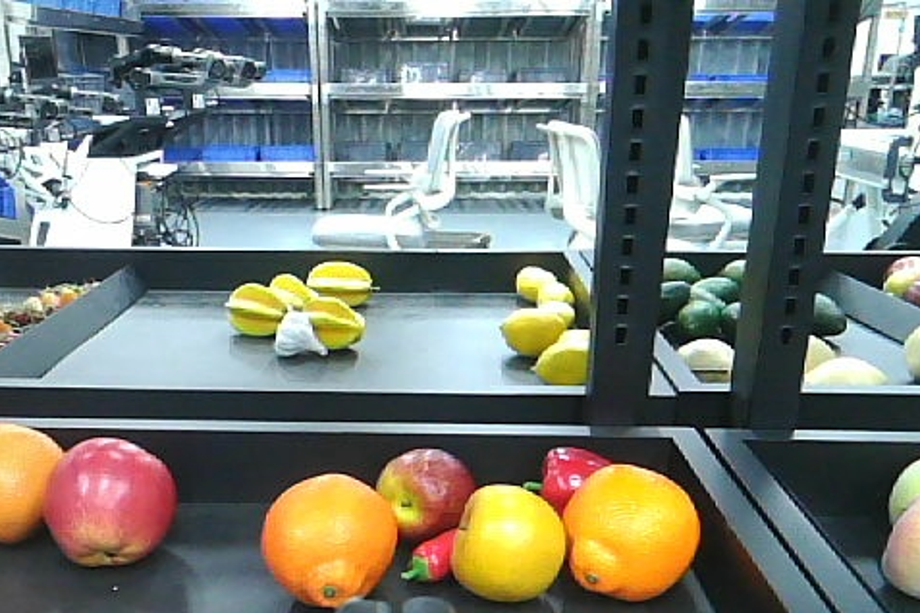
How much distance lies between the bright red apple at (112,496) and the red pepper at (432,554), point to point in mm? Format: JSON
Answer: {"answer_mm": 232}
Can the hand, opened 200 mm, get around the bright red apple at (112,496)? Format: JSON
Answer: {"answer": true}
